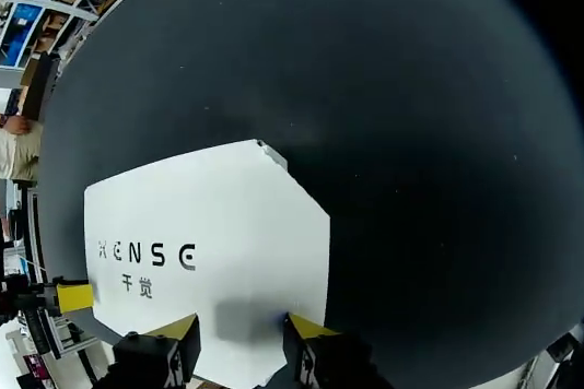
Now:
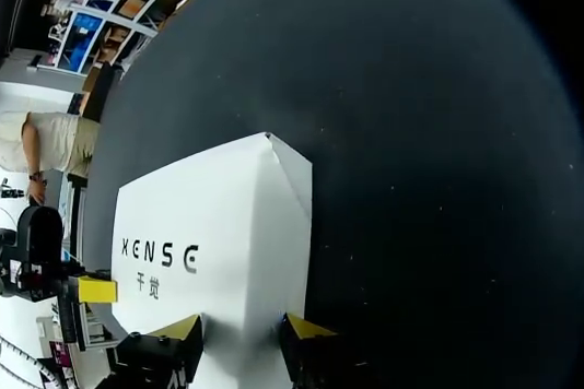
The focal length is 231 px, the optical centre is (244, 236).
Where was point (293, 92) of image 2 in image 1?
[263, 94]
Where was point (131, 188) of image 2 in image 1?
[100, 189]
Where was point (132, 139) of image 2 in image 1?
[87, 136]
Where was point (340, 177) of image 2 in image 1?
[311, 175]
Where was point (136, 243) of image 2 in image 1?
[116, 245]
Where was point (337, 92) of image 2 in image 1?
[306, 97]
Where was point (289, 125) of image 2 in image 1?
[261, 126]
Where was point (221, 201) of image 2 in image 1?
[216, 206]
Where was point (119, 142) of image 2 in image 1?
[71, 140]
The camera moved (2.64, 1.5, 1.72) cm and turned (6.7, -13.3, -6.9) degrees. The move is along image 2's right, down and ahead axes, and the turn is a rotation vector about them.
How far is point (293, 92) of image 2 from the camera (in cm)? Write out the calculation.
Match in image 1: (263, 94)
Lens distortion: too large to triangulate
Estimated depth ≈ 13.1 cm
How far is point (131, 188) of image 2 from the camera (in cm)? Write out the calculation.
Match in image 1: (100, 189)
Lens distortion: too large to triangulate
Estimated depth ≈ 19.4 cm
